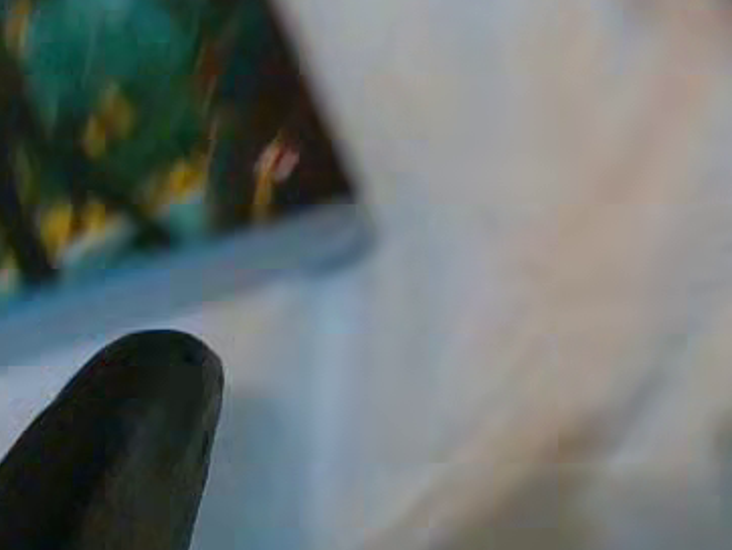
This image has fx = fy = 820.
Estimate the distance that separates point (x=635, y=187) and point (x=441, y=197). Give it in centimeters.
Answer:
approx 4 centimetres
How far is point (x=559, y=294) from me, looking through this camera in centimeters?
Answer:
I'd estimate 14 centimetres.
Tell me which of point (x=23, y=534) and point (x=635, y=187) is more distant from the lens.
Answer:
Looks like point (x=635, y=187).
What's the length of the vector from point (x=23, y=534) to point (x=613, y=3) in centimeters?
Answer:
Around 14 centimetres.
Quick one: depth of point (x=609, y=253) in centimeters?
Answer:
Looks like 14 centimetres.
